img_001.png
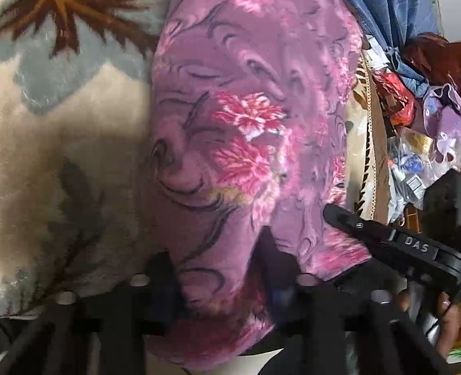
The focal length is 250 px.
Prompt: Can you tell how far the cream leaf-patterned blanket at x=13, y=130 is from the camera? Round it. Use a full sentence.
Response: The depth of the cream leaf-patterned blanket at x=13, y=130 is 0.08 meters.

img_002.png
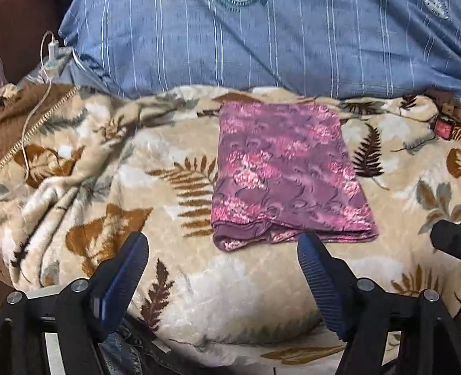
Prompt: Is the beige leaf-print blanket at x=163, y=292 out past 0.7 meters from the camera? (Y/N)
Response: N

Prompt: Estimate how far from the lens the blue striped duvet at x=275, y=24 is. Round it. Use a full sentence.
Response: The z-distance from the camera to the blue striped duvet at x=275, y=24 is 0.50 meters.

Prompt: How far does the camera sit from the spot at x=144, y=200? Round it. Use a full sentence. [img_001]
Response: The distance from the camera to the spot at x=144, y=200 is 0.13 meters.

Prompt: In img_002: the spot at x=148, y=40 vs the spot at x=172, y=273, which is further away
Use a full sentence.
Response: Between the spot at x=148, y=40 and the spot at x=172, y=273, the greater distance from the camera belongs to the spot at x=148, y=40.

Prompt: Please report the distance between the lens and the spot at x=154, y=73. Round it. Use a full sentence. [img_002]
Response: Measured from the camera, the spot at x=154, y=73 is 0.56 meters away.

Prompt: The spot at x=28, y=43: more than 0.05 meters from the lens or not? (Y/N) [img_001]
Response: Y

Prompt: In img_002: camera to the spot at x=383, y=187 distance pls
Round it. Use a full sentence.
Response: Seen from the camera, the spot at x=383, y=187 lies at a depth of 0.35 meters.

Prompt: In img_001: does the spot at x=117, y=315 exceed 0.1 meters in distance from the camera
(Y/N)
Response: N

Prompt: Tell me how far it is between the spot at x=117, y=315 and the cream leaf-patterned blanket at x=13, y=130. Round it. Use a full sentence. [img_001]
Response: The 3D distance between the spot at x=117, y=315 and the cream leaf-patterned blanket at x=13, y=130 comes to 0.09 meters.

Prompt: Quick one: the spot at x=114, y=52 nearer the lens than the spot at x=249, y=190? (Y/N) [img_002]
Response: N

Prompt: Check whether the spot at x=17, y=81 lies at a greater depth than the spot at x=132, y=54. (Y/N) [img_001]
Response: N

